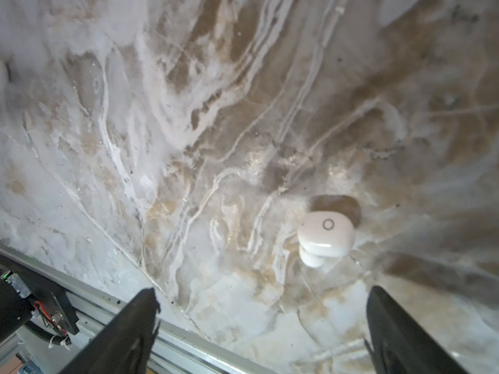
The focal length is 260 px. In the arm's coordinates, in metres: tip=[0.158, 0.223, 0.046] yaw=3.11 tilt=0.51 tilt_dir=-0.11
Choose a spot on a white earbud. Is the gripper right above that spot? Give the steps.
White earbud: at (326, 238)
Going straight down, the gripper lands at: (293, 242)
Offset right in the image ≈ 0.016 m
Offset up in the image ≈ 0.014 m
Image right, in the arm's axes = (cos(yaw), sin(yaw)) = (cos(3.11), sin(3.11)) = (-1.000, 0.032)
Image up, in the arm's axes = (-sin(yaw), cos(yaw)) = (-0.032, -1.000)
Move = offset right × image right + offset up × image up = 0.016 × (-1.000, 0.032) + 0.014 × (-0.032, -1.000) = (-0.016, -0.013) m
Target = tip + move = (0.158, 0.223) + (-0.016, -0.013) = (0.142, 0.210) m
Length of the move = √((-0.016)² + (-0.013)²) = 0.021 m
Lined up (within 0.02 m)? 0.021 ≥ 0.02, so no
